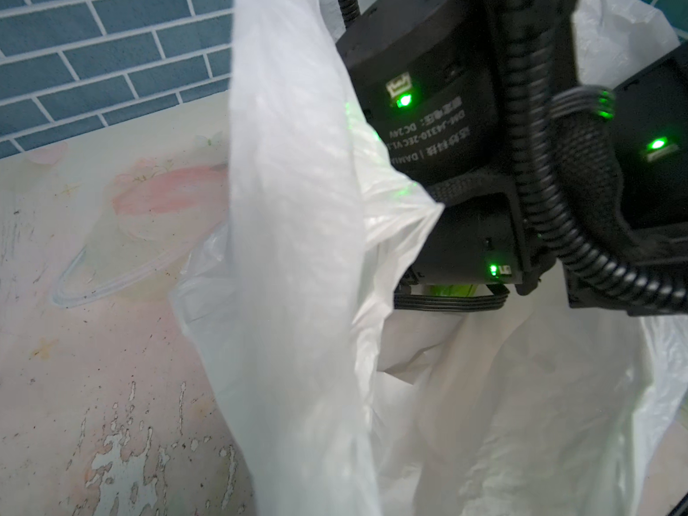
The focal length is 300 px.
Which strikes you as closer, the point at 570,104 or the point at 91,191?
the point at 570,104

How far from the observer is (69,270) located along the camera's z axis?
1.058 feet

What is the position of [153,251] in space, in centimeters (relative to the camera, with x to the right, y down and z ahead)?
(-22.4, -0.6, 34.0)

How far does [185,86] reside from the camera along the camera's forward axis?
0.524 metres

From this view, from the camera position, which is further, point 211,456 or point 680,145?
point 211,456

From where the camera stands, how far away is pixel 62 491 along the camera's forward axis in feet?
0.692

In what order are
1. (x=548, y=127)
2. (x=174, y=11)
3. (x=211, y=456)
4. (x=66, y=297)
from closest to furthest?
(x=548, y=127) < (x=211, y=456) < (x=66, y=297) < (x=174, y=11)

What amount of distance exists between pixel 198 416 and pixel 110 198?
30.1 cm

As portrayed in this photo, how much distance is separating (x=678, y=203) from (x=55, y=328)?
17.40 inches

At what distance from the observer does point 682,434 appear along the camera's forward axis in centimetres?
26.0

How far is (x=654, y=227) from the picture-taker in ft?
0.299

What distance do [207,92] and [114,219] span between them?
11.71 inches

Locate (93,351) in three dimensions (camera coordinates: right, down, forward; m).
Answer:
(-0.246, 0.085, 0.274)

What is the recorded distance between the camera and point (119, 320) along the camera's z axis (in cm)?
29.3

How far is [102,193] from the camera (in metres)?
0.387

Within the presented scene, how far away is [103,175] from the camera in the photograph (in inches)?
15.95

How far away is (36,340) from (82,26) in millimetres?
390

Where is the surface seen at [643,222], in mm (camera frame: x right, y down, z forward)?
(89, -10, 95)

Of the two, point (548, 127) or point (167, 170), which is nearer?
point (548, 127)

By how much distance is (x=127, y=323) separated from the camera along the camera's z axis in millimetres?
291

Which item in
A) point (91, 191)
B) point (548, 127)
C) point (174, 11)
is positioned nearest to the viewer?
point (548, 127)

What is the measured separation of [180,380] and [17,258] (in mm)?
258

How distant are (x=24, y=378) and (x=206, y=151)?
0.323m
